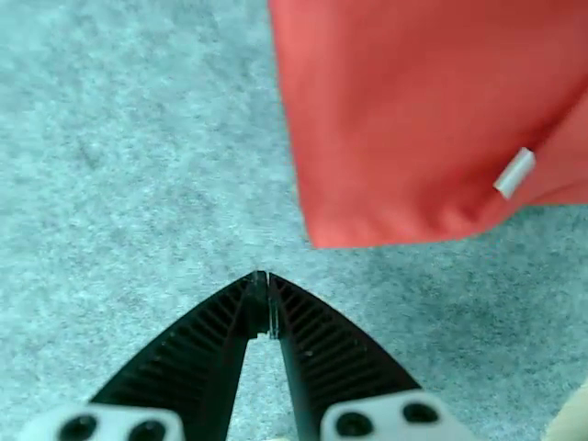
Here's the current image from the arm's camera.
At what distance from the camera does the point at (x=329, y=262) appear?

19.5 centimeters.

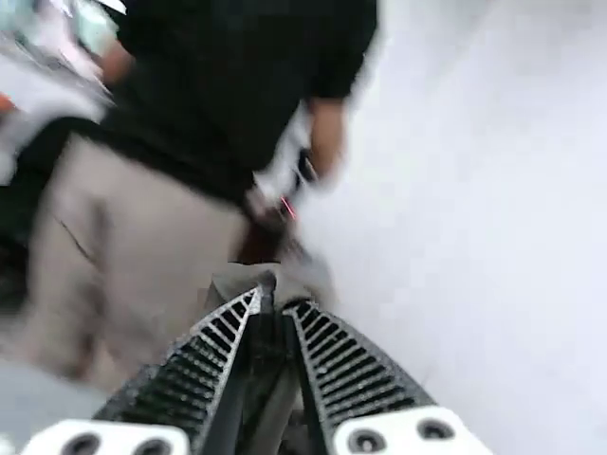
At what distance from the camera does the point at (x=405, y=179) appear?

136.4 centimeters.

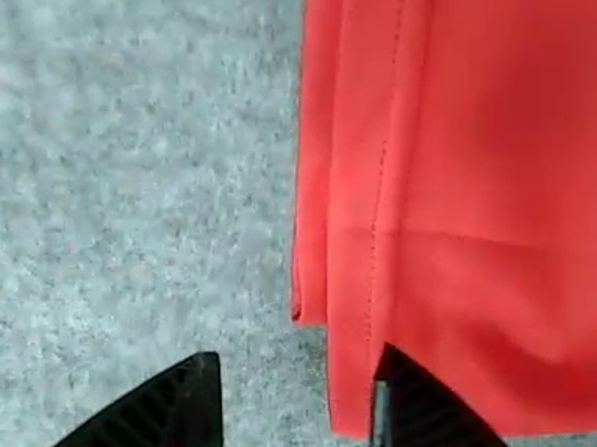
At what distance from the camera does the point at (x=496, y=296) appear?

18.0 centimeters.

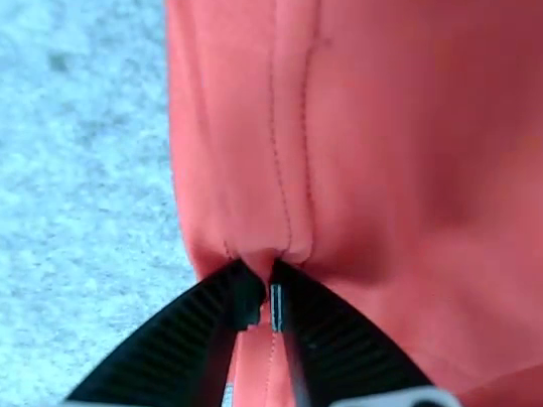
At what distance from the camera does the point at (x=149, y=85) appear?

9.2 centimeters.

